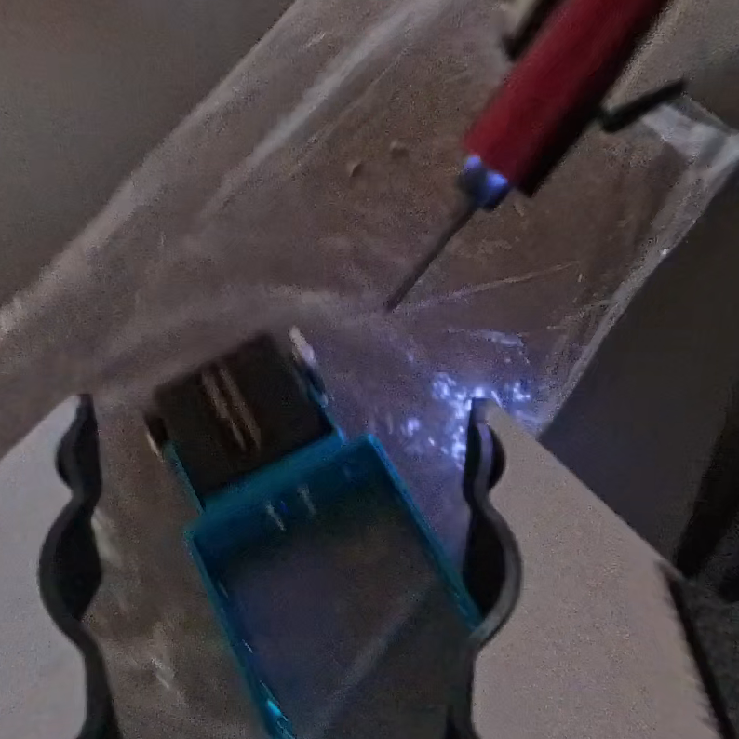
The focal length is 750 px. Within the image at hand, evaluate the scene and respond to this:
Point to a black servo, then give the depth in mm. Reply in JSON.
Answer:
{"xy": [237, 417], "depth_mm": 205}

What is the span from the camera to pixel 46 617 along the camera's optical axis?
0.254 ft

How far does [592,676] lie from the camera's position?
0.077 meters

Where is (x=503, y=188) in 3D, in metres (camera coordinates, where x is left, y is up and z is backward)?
(-0.027, 0.036, -0.169)

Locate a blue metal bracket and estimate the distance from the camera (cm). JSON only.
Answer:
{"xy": [284, 488], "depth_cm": 19.4}

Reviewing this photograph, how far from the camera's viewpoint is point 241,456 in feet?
0.653

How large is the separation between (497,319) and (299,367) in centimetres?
6.3

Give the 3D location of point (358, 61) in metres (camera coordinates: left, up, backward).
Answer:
(0.007, 0.109, -0.293)

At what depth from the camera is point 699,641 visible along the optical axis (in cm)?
8.3

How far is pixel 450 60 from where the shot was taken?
288 millimetres

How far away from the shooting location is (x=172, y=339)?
0.802 ft

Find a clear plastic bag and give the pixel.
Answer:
(271,180)

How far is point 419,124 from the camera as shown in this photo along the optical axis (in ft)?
0.904

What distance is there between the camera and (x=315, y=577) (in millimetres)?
201
